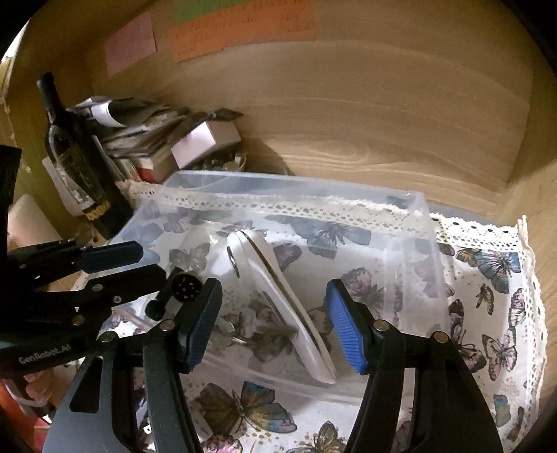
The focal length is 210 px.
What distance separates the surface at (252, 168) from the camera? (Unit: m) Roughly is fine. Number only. 0.33
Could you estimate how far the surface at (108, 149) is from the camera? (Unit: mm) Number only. 217
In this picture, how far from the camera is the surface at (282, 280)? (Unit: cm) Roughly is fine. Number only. 16
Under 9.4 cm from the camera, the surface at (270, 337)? No
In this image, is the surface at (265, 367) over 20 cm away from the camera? No
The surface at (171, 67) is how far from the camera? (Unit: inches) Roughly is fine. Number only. 9
